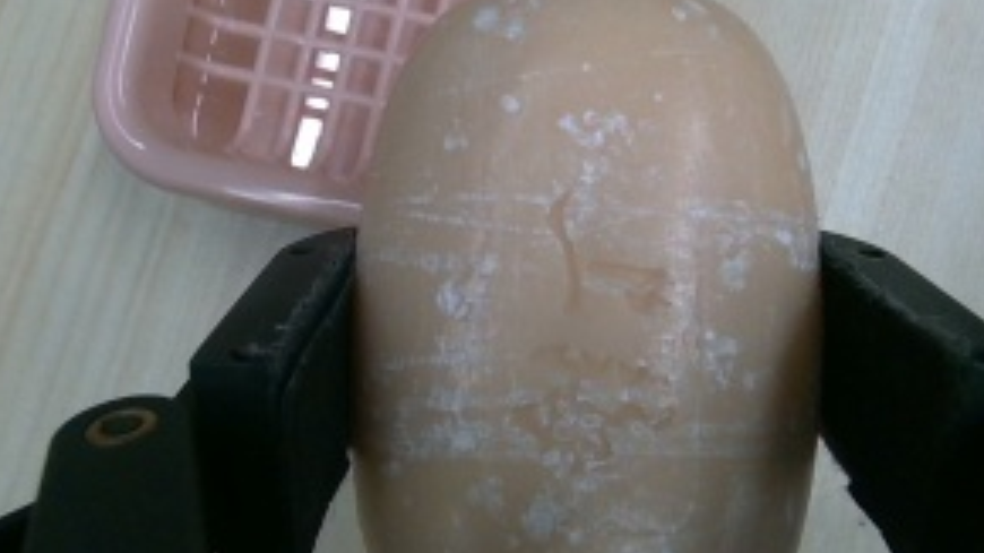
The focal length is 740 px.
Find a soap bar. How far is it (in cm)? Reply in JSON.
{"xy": [588, 303], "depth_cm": 7.4}
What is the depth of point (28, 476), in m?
0.17
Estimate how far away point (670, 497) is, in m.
0.07
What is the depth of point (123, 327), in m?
0.17
